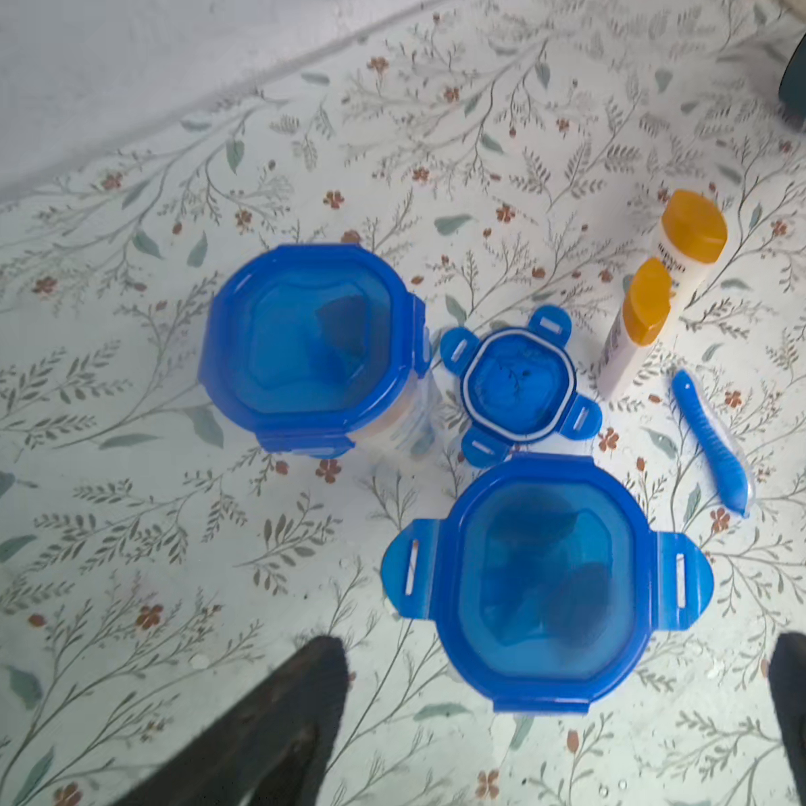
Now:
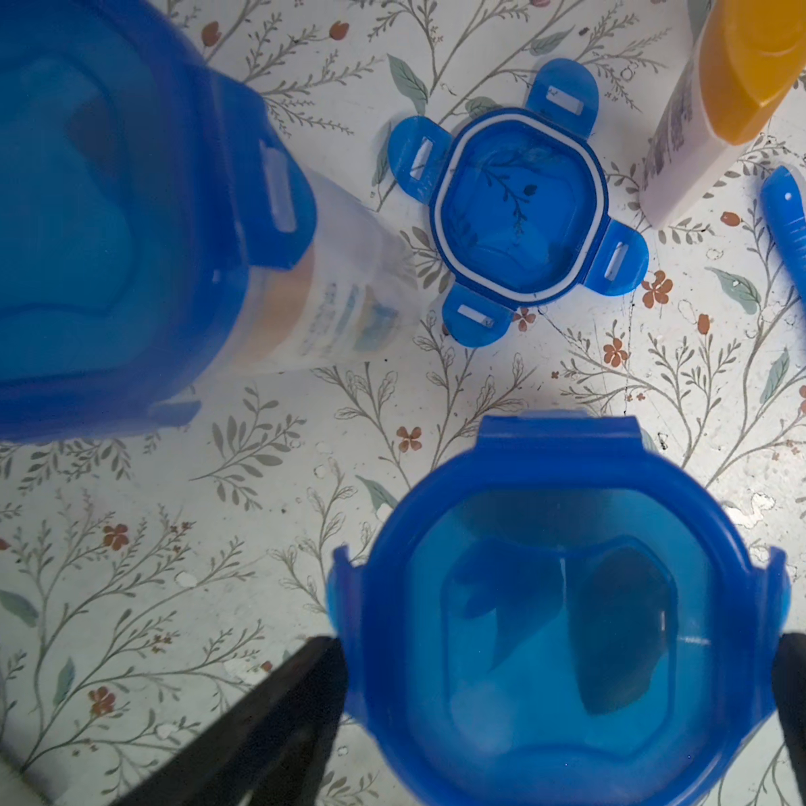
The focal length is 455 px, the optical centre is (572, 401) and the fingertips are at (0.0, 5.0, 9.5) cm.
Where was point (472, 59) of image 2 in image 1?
[496, 301]
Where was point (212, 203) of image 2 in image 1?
[405, 341]
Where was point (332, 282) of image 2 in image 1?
[419, 401]
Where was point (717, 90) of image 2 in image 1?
[630, 322]
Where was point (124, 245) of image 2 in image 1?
[347, 360]
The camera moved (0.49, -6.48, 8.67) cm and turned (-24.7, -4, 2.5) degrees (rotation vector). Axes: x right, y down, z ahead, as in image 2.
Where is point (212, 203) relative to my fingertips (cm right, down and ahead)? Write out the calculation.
In image 1: (405, 341)
Lens distortion: small
Without the rotation = (405, 341) rotated by (24.7, 4, -2.5) degrees = (409, 128)
Disparity in x = 409 - 212 = 197 px
Pixels from centre = 409 - 572 = -163 px
Depth = (focal length * move right - pixels from centre * move ahead) / disparity = (455 * 0.49 - (-163) * 8.67) / 197 = (222.95 - (-1413.21)) / 197 = 1636.16 / 197 = 8.3 cm
Right of the camera ~ -6.5 cm
Down from the camera ~ -3.4 cm
From the fingertips = (right, down, depth) - fingertips = (-6.5, -3.4, 8.3) - (0.0, 5.0, 9.5) = (-6.5, -8.4, -1.2) cm
Between the fingers? no
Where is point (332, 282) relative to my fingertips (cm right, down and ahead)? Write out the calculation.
In image 1: (419, 401)
Lens distortion: small
Without the rotation = (419, 401) rotated by (24.7, 4, -2.5) degrees = (437, 201)
Disparity in x = 437 - 332 = 105 px
Pixels from centre = 437 - 572 = -135 px
Depth = (focal length * move right - pixels from centre * move ahead) / disparity = (455 * 0.49 - (-135) * 8.67) / 105 = (222.95 - (-1170.45)) / 105 = 1393.4 / 105 = 13.3 cm
Right of the camera ~ -7.0 cm
Down from the camera ~ -3.2 cm
From the fingertips = (right, down, depth) - fingertips = (-7.0, -3.2, 13.3) - (0.0, 5.0, 9.5) = (-7.0, -8.2, 3.8) cm
Between the fingers? no
